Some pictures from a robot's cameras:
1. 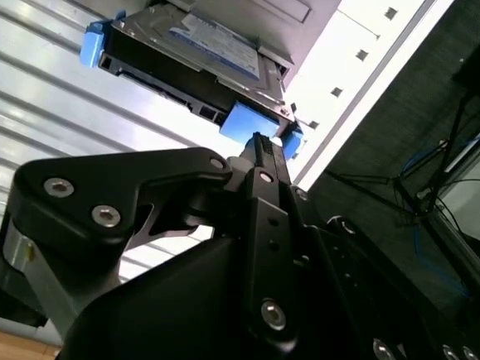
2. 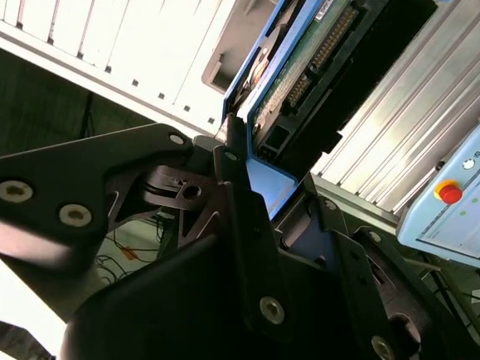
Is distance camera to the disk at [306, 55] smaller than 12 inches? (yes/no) Yes.
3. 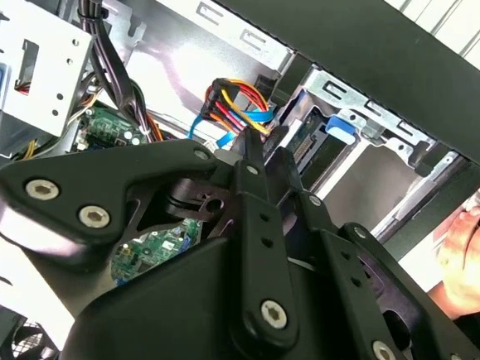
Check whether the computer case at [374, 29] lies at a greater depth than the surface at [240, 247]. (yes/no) Yes.
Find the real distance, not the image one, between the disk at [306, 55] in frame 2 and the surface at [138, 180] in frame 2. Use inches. Around 3.0 inches.
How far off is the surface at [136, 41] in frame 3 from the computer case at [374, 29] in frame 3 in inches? Around 7.1 inches.
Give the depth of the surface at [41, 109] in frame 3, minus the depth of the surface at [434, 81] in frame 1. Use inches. -36.6 inches.
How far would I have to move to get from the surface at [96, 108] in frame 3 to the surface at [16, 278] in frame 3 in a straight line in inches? Around 11.3 inches.
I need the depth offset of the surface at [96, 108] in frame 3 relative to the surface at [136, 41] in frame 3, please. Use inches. Around 2.9 inches.
